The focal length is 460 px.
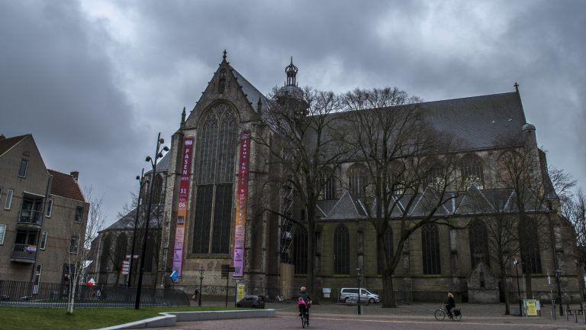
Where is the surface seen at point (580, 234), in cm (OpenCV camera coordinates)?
(2547, 612, 4091)

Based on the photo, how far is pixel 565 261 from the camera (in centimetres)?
4066

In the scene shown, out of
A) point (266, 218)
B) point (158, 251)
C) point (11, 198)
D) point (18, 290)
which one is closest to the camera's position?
point (18, 290)

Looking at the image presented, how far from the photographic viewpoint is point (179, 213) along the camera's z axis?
46969 millimetres

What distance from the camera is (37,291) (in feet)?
83.4

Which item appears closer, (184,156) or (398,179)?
(398,179)

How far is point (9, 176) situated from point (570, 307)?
4503 centimetres

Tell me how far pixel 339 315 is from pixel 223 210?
21.1 meters

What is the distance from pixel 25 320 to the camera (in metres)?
14.1

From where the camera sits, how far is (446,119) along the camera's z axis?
54594 millimetres

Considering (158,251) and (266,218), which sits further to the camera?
(158,251)

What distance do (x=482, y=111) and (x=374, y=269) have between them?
23030mm

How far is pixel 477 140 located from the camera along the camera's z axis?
5075 cm

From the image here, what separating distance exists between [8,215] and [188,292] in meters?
17.1

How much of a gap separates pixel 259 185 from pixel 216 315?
2353cm

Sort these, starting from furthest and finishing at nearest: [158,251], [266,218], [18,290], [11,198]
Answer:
[158,251]
[266,218]
[11,198]
[18,290]

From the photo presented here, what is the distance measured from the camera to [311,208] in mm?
36438

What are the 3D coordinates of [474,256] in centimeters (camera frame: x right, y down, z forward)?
(1713, 862, 4362)

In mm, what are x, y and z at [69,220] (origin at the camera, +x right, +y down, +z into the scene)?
(-19090, 4732, 39469)

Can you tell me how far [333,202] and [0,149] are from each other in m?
33.2

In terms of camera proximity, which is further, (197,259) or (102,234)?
(102,234)

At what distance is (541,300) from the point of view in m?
41.0

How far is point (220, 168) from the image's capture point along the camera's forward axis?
47.6m
